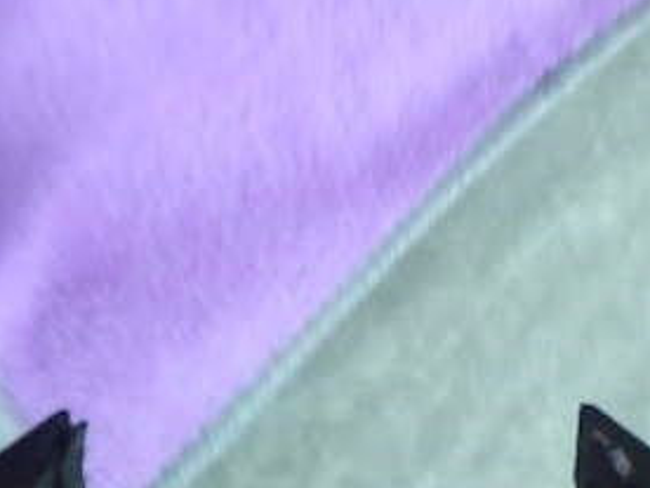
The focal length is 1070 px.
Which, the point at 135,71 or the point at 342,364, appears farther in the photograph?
the point at 342,364

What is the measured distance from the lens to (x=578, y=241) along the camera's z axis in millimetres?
277

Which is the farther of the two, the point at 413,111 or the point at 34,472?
the point at 413,111

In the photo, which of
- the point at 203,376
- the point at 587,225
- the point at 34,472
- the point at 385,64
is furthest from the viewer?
the point at 587,225

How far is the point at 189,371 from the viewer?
16.9 centimetres

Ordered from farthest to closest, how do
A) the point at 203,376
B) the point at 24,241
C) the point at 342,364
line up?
the point at 342,364 → the point at 203,376 → the point at 24,241

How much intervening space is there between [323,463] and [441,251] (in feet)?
0.172

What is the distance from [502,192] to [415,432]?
0.194 ft

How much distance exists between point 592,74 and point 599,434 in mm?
158

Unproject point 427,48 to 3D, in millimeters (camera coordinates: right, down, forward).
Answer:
(19, -37, 199)

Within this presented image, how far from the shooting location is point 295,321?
18.4cm

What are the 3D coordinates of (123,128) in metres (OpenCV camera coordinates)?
(-0.029, -0.017, 0.153)

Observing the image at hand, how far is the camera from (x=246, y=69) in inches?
6.63

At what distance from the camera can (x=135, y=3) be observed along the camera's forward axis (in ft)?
0.483

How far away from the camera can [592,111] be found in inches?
10.42

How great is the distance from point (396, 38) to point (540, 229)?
88 mm

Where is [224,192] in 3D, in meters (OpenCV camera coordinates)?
(-0.016, -0.008, 0.171)

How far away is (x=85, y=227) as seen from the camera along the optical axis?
152 millimetres

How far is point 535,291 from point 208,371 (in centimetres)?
12.0

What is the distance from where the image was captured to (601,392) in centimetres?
30.7

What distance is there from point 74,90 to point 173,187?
0.084 feet

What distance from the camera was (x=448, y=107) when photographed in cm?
20.6

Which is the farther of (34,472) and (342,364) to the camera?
(342,364)
